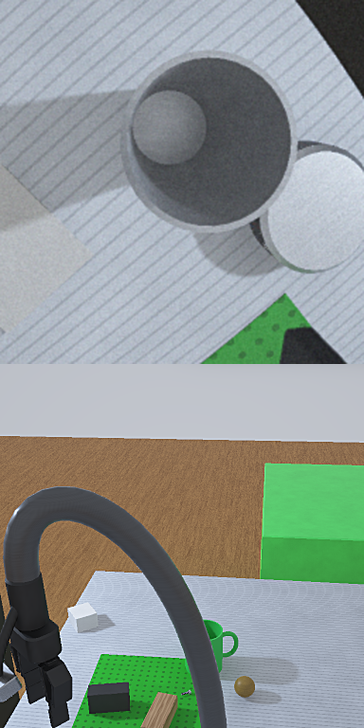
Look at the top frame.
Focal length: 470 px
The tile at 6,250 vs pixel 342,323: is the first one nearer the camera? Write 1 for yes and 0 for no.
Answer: 1
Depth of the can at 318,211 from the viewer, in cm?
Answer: 29.2 cm.
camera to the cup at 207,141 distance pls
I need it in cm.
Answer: 29.5 cm.
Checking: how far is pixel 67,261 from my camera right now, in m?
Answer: 0.299 m.
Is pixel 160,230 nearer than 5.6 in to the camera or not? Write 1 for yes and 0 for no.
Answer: 0
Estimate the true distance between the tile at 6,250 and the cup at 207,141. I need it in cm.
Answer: 14.9 cm.
